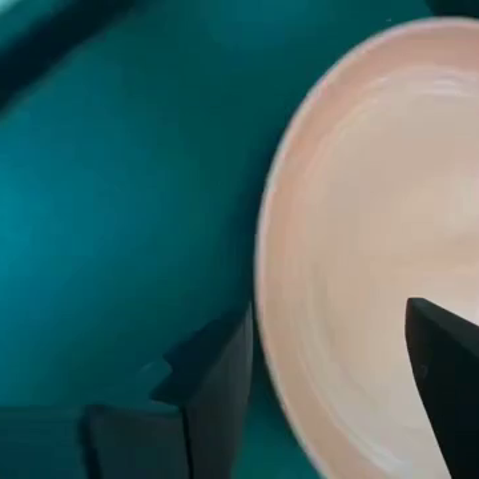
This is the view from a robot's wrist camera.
To tow the tray at [32, 268] toward the nearer side edge of the picture, do you pull it left?
Yes.

Sliding the plate at [473, 253] straight sideways out of the frame, which way is the shorter trip, right or left?
Right.

